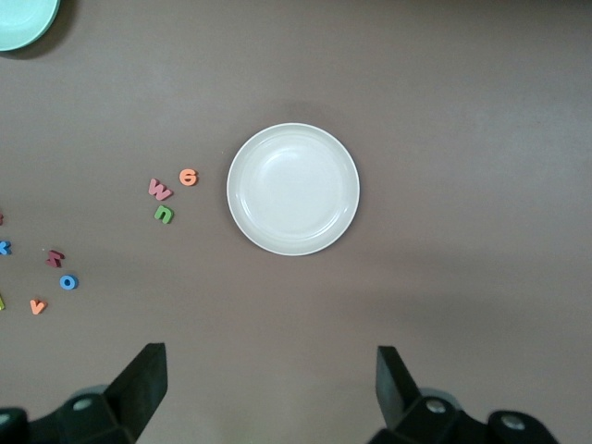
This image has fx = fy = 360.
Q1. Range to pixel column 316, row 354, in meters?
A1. About 0.608 meters

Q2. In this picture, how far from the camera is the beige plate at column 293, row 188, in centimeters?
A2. About 55.6 centimeters

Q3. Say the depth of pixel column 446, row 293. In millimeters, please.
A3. About 583 millimeters

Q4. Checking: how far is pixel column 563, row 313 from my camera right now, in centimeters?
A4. About 58.3 centimeters

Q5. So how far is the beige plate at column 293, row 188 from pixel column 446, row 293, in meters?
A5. About 0.302 meters

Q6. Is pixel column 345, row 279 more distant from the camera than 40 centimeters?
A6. Yes

